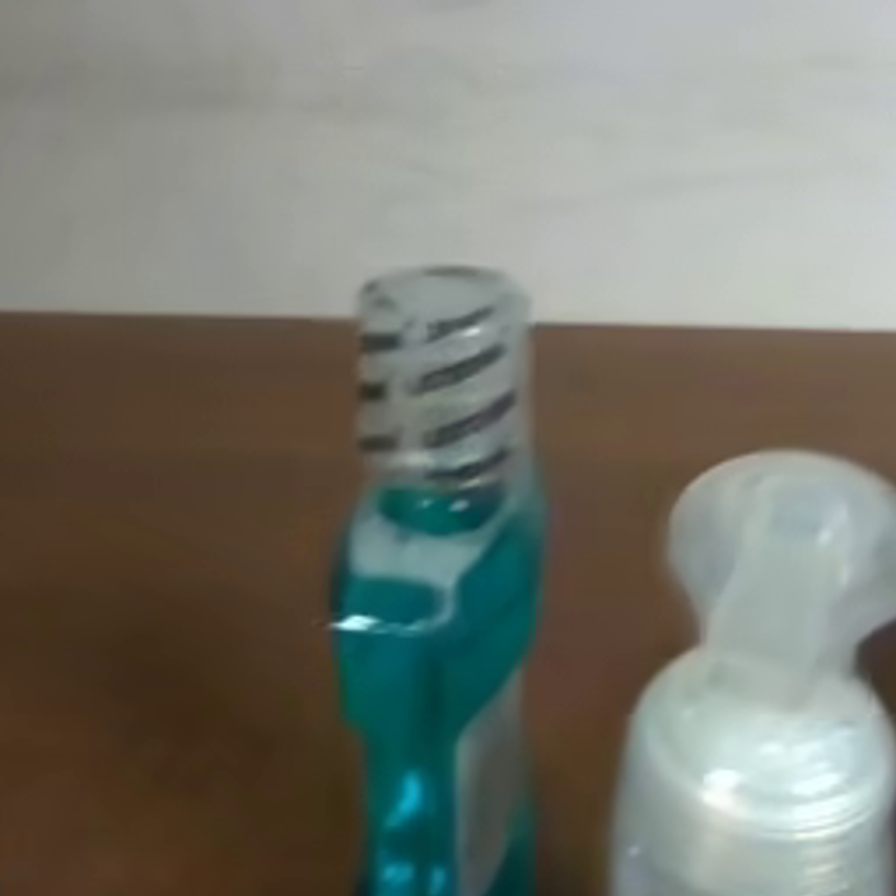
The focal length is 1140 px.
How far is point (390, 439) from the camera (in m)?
0.20
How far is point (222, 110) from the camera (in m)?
0.57
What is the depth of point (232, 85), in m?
0.56
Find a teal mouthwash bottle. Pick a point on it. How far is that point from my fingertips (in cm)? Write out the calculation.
Where the fingertips would meet: at (528, 852), depth ≈ 9.5 cm
Teal mouthwash bottle: at (439, 572), depth ≈ 20.0 cm
Forward = object depth − fingertip depth = 20.0 − 9.5 = 10.5 cm
Right of the fingertips ≈ -1.7 cm
Down from the fingertips ≈ -1.2 cm
Straight-line distance = √(forward² + right² + down²) = √(10.5² + (-1.7)² + (-1.2)²) = 10.7 cm
